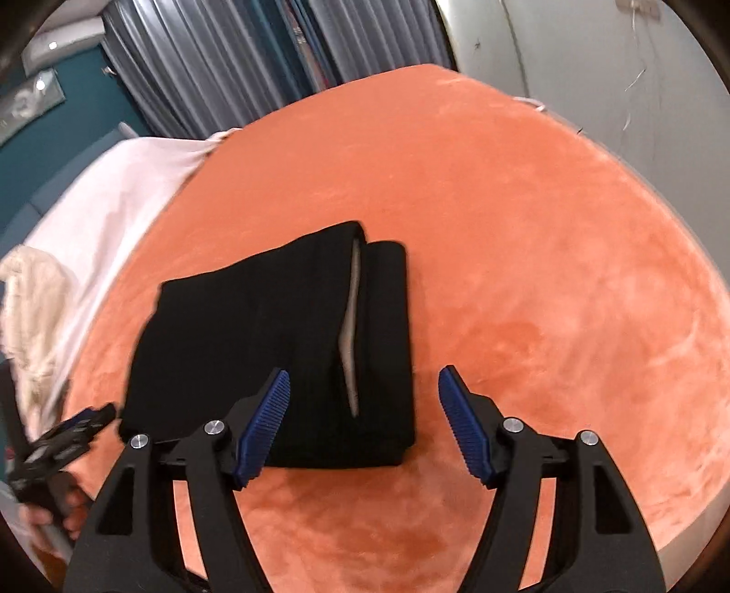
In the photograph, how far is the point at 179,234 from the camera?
1.757 feet

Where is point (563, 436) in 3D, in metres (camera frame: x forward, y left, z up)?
(0.123, -0.117, -0.081)

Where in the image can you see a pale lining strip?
[351,329]

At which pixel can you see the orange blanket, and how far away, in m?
(548, 274), 0.193 m

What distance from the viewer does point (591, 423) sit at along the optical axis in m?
0.119

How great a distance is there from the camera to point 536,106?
4.003 feet

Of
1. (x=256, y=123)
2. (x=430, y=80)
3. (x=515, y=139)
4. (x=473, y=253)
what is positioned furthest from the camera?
(x=256, y=123)

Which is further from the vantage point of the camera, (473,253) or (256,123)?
(256,123)

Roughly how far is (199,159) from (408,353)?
57.08 inches

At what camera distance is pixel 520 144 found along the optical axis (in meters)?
0.328

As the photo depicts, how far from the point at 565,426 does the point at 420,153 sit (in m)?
0.386

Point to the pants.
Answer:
[283, 347]

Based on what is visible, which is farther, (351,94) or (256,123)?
(256,123)

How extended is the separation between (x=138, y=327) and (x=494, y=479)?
50.0cm

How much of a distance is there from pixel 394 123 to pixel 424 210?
0.340m

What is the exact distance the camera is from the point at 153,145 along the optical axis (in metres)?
0.884

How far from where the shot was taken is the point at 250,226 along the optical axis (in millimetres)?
398

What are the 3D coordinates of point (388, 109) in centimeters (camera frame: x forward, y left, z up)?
(59.7, -5.8, 47.8)

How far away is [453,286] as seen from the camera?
0.708ft

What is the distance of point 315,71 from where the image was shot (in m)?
1.433
